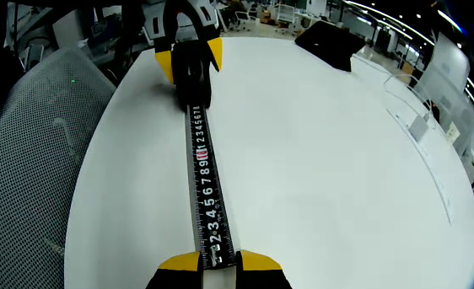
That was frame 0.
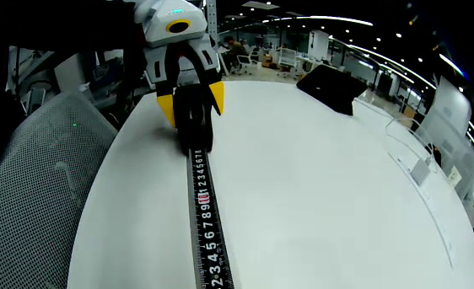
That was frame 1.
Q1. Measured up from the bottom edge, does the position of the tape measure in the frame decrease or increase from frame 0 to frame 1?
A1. decrease

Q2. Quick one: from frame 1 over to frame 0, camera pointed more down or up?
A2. down

